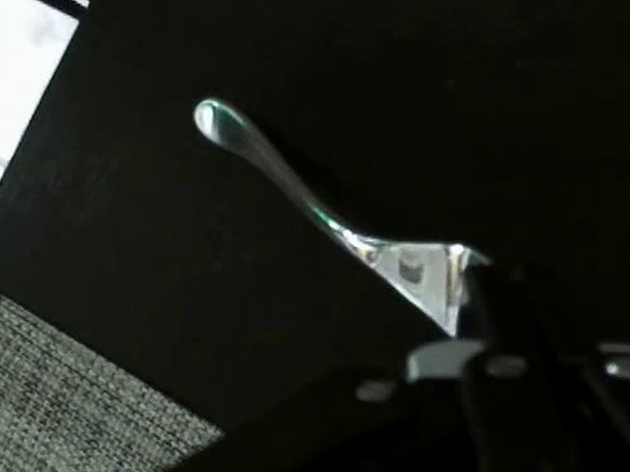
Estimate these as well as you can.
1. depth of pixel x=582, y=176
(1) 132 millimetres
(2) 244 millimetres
2
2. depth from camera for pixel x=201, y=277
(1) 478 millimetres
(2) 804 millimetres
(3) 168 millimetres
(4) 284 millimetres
4
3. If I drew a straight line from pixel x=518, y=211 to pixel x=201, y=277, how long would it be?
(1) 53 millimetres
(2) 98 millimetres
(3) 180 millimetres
2
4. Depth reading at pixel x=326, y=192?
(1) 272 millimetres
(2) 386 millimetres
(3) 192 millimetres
1
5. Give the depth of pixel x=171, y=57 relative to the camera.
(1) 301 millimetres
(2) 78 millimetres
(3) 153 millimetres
1
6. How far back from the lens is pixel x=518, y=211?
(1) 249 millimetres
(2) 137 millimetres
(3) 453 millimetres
1
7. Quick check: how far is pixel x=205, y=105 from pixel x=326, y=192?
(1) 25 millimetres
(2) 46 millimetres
2
